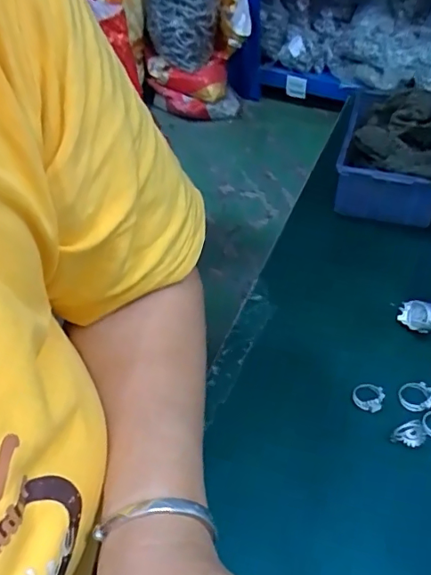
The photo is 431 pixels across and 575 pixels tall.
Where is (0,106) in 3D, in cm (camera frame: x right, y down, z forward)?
(-6.3, -5.2, 16.3)

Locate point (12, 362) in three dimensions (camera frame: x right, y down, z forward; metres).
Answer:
(-0.064, 0.025, 0.164)

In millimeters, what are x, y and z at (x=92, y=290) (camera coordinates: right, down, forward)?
(-56, 3, 241)

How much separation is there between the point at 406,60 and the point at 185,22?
2.882 ft

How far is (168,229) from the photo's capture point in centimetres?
25.6

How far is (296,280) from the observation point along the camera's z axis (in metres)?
0.436

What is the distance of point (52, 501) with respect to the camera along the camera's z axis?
190 mm

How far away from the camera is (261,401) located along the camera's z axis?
0.352m

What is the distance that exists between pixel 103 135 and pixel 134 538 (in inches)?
5.98

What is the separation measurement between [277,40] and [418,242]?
1989 mm

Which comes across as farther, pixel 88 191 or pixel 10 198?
pixel 88 191

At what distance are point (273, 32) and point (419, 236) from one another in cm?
214.9

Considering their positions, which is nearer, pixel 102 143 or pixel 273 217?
pixel 102 143

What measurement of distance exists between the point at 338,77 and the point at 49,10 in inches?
85.01

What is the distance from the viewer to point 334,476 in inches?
12.13

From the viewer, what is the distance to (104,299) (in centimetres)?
25.0

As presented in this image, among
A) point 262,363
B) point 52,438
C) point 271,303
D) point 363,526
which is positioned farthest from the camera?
point 271,303

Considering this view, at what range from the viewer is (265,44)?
2232 mm

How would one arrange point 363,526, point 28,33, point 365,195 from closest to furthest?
point 28,33 < point 363,526 < point 365,195

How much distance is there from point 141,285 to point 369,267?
250mm

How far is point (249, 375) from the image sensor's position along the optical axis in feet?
1.201

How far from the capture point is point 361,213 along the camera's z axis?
1.565ft

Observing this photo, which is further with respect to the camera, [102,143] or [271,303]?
[271,303]
